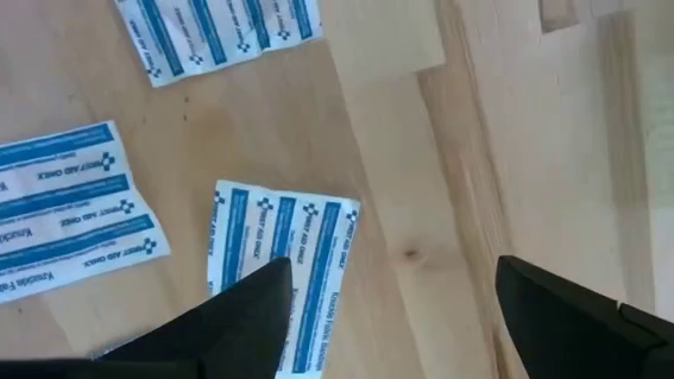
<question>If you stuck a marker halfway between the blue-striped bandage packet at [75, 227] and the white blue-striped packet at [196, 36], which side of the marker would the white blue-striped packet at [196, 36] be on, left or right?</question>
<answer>right</answer>
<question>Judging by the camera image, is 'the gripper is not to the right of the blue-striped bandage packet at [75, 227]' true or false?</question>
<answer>false</answer>
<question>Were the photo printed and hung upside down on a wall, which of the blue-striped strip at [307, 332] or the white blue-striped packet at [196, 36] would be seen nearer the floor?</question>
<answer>the white blue-striped packet</answer>
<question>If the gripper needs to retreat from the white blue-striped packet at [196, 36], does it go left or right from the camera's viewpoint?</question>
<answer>right</answer>
